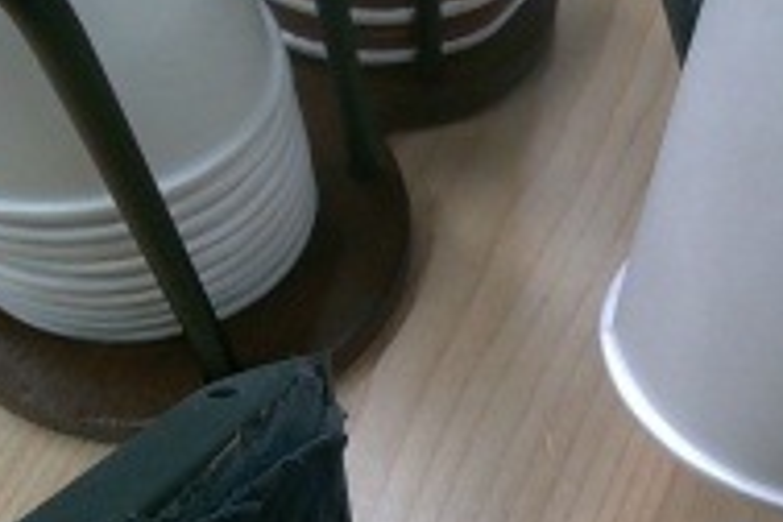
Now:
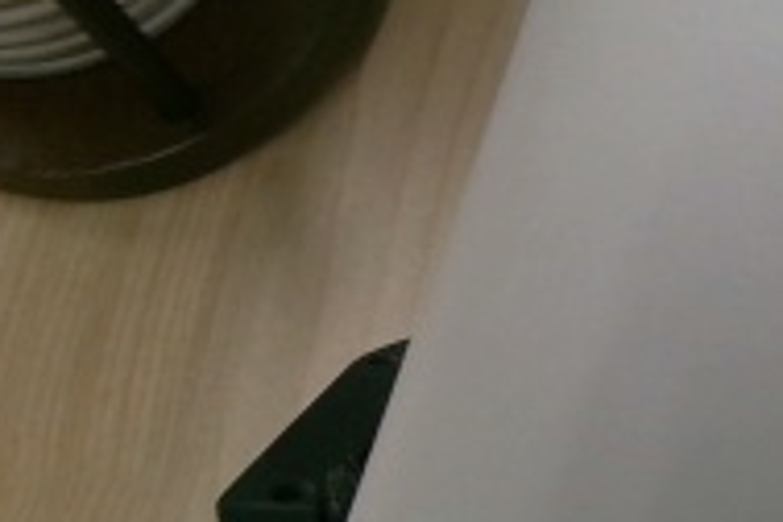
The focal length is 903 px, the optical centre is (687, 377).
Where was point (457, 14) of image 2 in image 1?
[463, 329]
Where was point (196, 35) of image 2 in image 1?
[251, 324]
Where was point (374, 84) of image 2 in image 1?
[386, 376]
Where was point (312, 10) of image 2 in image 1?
[349, 315]
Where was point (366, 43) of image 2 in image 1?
[385, 343]
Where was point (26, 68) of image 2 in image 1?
[107, 335]
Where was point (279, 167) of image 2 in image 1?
hidden
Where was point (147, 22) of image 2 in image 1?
[221, 309]
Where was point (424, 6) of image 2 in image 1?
[437, 320]
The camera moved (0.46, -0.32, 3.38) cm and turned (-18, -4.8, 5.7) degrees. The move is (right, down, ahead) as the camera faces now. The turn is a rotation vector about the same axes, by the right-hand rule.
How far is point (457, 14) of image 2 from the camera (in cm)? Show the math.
Same point in image 1: (463, 329)
Lens distortion: small
Without the rotation = (463, 329) rotated by (18, 4.8, -5.7) degrees = (512, 54)
Shift in x = 512 - 457 = 55 px
Pixels from centre = 512 - 687 = -175 px
Depth = (focal length * move right - pixels from centre * move ahead) / shift = (903 * 0.46 - (-175) * 3.38) / 55 = (415.38 - (-591.5)) / 55 = 1006.88 / 55 = 18.3 cm
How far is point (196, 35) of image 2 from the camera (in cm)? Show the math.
Same point in image 1: (251, 324)
Lens distortion: small
Without the rotation = (251, 324) rotated by (18, 4.8, -5.7) degrees = (300, 75)
Shift in x = 300 - 196 = 104 px
Pixels from centre = 300 - 687 = -387 px
Depth = (focal length * move right - pixels from centre * move ahead) / shift = (903 * 0.46 - (-387) * 3.38) / 104 = (415.38 - (-1308.06)) / 104 = 1723.44 / 104 = 16.6 cm
